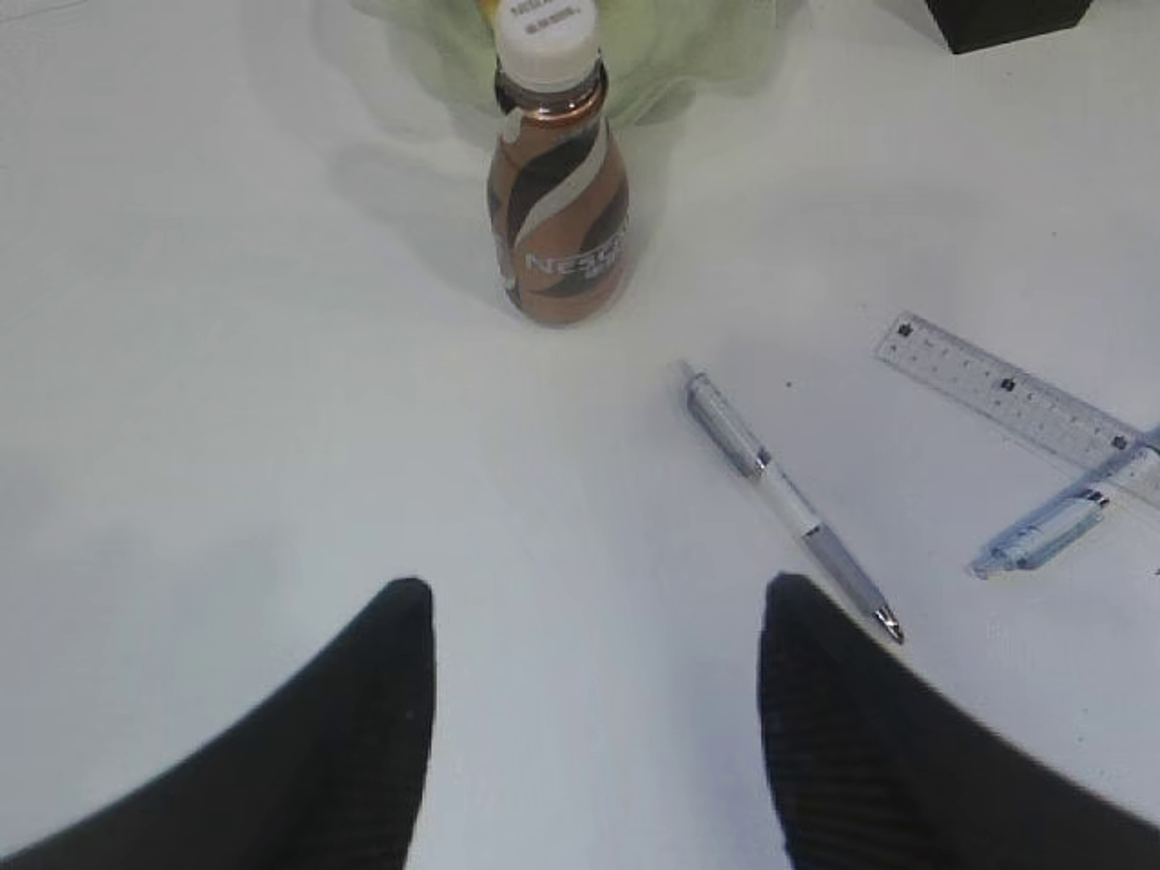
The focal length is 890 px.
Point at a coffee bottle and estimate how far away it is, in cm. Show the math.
Position in the image: (555, 173)
Edge pixels: (489, 163), (621, 161)
Size in pixels = √((621 − 489)² + (163 − 161)²) = 132 px
Real size ≈ 4.9 cm
Distance from the camera = focal length × real size / size in pixels = 890 × 4.9 / 132 = 33.0 cm
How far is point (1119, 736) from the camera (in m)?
0.35
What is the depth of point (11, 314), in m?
0.42
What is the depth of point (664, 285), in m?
0.42
